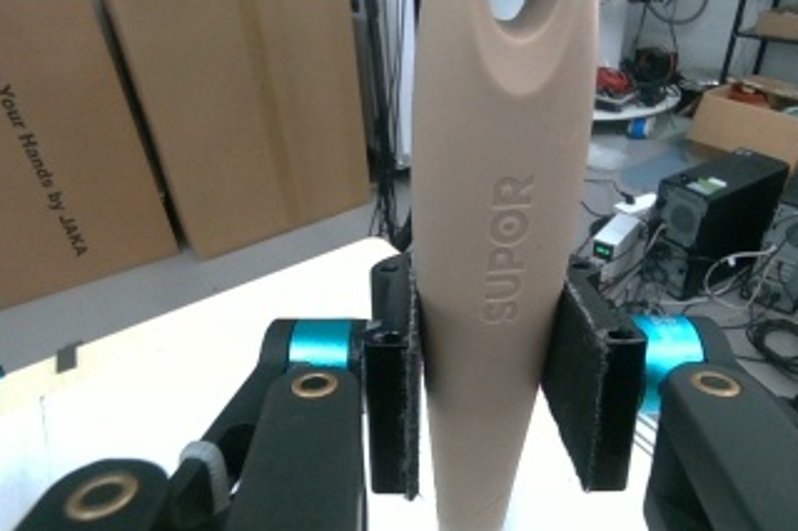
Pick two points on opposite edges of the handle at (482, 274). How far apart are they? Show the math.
True size: about 2.4 cm
Edge pixels: (415, 271), (564, 278)
Apparent size = sqrt((564 - 415)^2 + (278 - 271)^2) = 149 px
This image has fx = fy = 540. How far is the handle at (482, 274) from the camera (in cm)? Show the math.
Depth = focal length * true size / apparent size = 540 * 2.4 / 149 = 8.7 cm
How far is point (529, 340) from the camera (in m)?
0.091
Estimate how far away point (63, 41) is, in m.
1.535
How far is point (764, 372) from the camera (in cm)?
145.4
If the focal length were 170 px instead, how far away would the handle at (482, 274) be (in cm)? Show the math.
Depth = focal length * true size / apparent size = 170 * 2.4 / 149 = 2.7 cm
